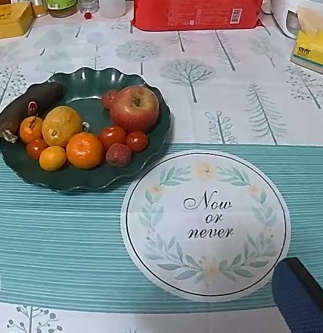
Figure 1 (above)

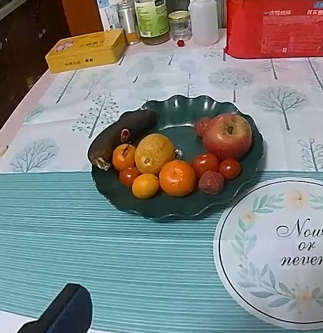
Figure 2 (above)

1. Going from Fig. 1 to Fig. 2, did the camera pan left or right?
left
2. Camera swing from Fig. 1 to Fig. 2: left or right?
left
